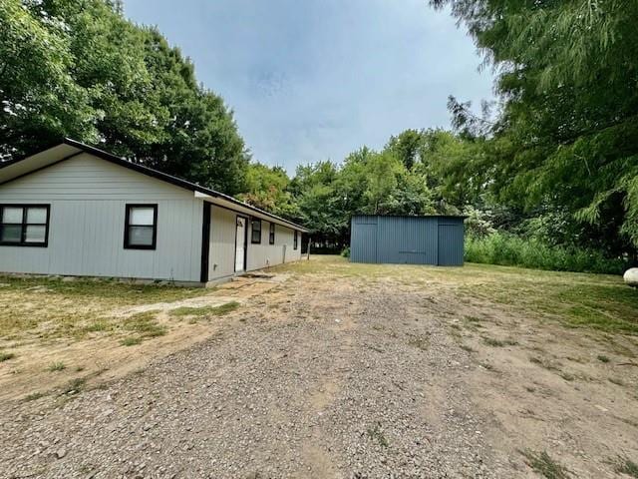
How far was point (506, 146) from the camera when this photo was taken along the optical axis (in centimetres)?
374

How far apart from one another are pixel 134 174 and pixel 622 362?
8.98m

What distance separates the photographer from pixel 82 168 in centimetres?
702

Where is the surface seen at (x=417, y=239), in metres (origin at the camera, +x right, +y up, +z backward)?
(5.09, 0.03, -14.59)

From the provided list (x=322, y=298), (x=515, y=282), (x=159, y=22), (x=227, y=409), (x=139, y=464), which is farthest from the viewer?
(x=159, y=22)

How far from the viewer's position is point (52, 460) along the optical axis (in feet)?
4.65

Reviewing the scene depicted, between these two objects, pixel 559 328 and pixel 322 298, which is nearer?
pixel 559 328

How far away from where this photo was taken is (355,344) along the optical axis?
10.5 feet

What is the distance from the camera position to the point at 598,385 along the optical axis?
2375mm

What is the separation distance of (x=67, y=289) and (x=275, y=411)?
20.5 ft

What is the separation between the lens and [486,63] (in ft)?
11.6

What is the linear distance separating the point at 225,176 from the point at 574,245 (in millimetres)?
18603

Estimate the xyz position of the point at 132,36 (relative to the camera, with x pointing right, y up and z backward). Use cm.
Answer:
(-903, 980, -1359)

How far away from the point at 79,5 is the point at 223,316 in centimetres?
1313

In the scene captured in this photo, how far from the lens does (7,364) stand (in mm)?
2490

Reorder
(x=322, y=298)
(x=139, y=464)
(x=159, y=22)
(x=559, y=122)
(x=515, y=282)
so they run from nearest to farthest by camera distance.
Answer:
(x=139, y=464), (x=559, y=122), (x=322, y=298), (x=515, y=282), (x=159, y=22)

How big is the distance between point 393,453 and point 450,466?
0.28 m

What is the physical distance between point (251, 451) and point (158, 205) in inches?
258

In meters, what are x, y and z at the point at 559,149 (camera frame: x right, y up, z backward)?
(2.72, 1.02, -3.18)

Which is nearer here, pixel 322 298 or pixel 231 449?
pixel 231 449

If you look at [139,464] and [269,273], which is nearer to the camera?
[139,464]

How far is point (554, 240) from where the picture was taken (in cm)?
1403

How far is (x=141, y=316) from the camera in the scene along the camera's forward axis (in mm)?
4059
